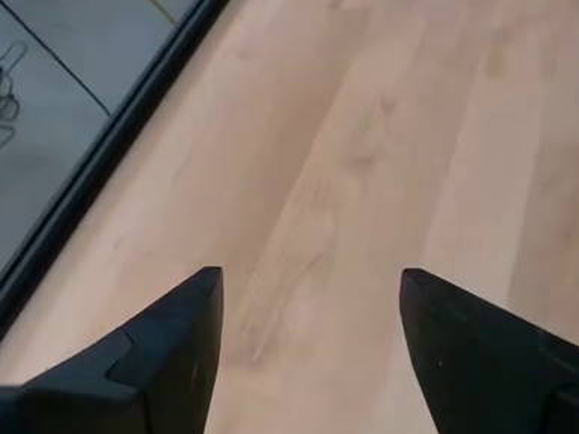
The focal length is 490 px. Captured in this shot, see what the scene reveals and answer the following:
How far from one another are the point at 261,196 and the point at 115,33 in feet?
7.618

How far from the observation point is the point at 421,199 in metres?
0.297

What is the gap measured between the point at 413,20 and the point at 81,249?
1.031 ft

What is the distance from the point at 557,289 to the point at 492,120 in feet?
0.390

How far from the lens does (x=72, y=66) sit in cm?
226.5

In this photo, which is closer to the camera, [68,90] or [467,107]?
[467,107]

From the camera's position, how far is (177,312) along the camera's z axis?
0.082 metres

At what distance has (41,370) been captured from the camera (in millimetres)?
306

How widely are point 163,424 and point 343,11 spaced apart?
41.8cm

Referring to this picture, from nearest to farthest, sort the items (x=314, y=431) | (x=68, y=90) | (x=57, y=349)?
1. (x=314, y=431)
2. (x=57, y=349)
3. (x=68, y=90)

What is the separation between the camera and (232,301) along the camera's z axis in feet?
0.968

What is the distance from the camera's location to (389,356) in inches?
9.91

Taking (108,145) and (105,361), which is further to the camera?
(108,145)

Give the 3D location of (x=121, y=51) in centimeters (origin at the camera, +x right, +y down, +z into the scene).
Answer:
(-78.1, -76.8, 220.8)

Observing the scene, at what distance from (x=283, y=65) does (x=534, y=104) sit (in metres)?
0.194

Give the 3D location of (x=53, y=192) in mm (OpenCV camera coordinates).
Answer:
(-897, -93, 1791)

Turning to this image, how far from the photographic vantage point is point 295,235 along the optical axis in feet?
1.013

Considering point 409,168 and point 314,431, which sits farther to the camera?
point 409,168

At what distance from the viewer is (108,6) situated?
98.30 inches

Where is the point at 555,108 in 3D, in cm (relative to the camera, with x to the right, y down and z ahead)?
(16.5, -6.7, 30.6)

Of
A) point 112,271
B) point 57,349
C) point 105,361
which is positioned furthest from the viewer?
point 112,271

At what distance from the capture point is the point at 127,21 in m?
2.346

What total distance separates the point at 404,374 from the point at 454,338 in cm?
17.5
